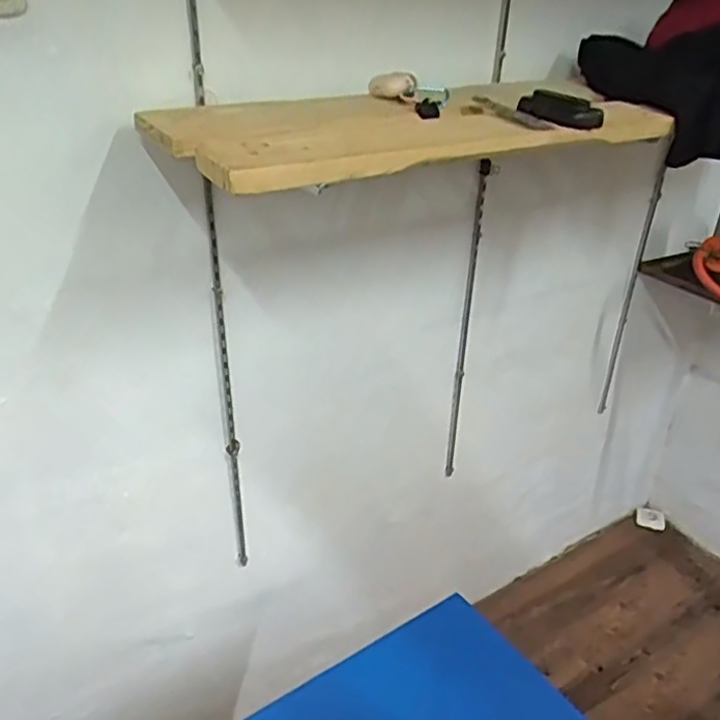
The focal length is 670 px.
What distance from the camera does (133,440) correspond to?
1.013 meters

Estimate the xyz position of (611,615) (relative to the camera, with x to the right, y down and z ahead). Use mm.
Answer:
(684, 695, 1815)

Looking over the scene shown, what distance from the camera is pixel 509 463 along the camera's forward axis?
66.14 inches

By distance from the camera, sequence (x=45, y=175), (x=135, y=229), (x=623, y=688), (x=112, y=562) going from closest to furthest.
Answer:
(x=45, y=175), (x=135, y=229), (x=112, y=562), (x=623, y=688)

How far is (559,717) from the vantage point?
0.768 metres

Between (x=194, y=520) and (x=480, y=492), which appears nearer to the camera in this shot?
(x=194, y=520)

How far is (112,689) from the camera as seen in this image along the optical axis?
127.6 centimetres

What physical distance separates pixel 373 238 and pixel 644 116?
0.457 metres

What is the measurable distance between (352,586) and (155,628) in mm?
440

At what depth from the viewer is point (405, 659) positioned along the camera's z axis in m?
0.817

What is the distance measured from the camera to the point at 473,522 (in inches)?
66.26

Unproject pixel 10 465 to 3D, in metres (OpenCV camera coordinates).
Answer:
(-0.496, 0.150, 0.949)

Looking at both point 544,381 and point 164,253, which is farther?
point 544,381

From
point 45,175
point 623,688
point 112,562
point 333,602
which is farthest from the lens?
point 623,688

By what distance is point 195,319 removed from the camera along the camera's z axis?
3.206 ft

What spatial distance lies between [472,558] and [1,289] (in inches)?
50.41

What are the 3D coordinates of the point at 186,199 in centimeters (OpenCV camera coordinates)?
(-23.3, -21.6, 89.9)

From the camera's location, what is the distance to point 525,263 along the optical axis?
1390mm

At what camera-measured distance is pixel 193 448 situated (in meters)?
1.082

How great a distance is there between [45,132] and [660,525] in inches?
78.04

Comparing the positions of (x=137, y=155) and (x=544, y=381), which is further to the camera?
(x=544, y=381)

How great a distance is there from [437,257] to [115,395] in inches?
24.22

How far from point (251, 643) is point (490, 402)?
2.465 feet
